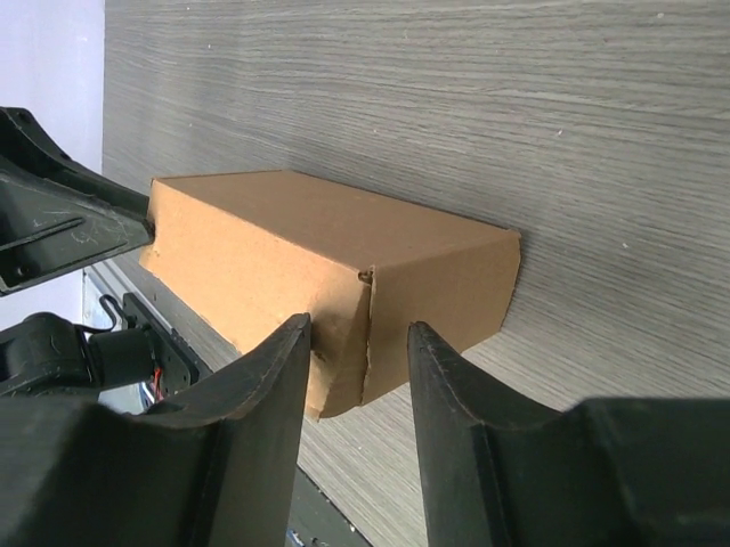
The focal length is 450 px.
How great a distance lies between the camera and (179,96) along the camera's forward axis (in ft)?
1.399

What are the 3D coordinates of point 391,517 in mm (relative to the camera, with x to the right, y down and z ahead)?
(15, 152, 275)

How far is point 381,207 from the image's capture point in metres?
0.220

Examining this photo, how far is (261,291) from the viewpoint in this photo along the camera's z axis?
0.555 ft

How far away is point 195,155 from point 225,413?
0.393 m

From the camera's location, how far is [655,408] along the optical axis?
0.113 ft

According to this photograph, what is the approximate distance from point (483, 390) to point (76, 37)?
721mm

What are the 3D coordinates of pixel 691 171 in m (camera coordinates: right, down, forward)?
(0.114, -0.036, 0.155)

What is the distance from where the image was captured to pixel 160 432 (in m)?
0.045

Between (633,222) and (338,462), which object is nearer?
(633,222)

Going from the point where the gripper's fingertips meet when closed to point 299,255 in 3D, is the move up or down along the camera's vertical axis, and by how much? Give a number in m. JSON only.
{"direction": "up", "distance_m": 0.024}

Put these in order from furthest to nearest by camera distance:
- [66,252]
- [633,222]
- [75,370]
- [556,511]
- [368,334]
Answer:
[75,370]
[66,252]
[633,222]
[368,334]
[556,511]

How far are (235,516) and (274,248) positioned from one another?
10.4 centimetres

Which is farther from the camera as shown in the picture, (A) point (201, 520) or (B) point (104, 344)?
(B) point (104, 344)

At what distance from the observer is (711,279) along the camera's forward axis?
0.154 m

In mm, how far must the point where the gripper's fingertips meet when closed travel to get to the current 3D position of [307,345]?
20

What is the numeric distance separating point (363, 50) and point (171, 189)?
0.133 m

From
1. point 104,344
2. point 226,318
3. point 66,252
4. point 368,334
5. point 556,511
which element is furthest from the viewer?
point 104,344

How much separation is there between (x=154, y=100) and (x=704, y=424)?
537 millimetres

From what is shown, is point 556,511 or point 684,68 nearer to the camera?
point 556,511

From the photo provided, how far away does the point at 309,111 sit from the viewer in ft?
0.968

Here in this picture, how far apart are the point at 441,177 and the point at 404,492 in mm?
185

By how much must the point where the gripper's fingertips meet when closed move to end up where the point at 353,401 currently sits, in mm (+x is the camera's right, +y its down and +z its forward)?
(-2, 26, 2)

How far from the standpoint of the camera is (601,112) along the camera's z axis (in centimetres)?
17.3

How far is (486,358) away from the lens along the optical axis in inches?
8.62

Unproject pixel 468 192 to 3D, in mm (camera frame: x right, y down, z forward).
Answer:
(49, -40, 218)

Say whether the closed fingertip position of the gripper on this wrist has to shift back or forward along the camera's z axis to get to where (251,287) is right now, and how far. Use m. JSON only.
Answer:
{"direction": "forward", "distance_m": 0.025}
